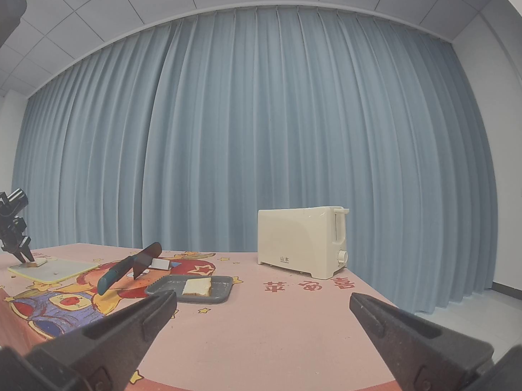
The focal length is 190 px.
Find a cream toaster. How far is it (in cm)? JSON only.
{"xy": [304, 238], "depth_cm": 41.8}
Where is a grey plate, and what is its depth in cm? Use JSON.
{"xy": [175, 282], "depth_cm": 36.3}
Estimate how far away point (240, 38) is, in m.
1.297
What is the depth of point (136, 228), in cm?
120.6
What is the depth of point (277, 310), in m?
0.264
